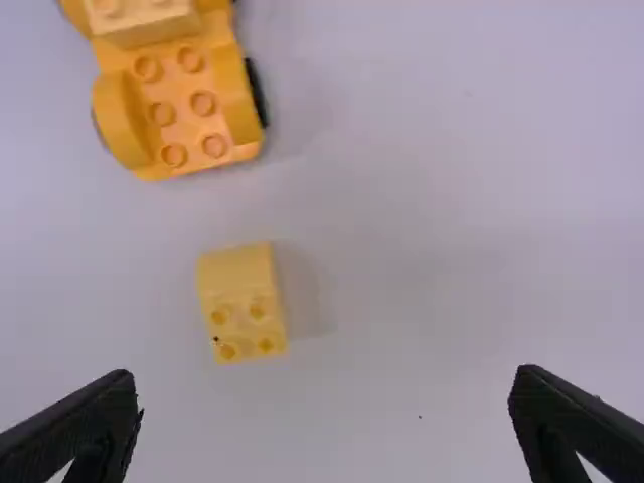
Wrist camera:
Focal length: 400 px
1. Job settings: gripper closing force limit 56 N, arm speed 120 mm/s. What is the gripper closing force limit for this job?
56 N
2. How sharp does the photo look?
The photo is rather soft and slightly blurry.
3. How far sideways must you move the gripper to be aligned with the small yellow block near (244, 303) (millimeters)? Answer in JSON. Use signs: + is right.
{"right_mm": -33}
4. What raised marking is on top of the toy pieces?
Round studs
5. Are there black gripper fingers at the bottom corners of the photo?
Yes, on both sides
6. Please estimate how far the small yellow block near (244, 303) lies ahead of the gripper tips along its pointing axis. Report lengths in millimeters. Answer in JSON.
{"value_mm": 64}
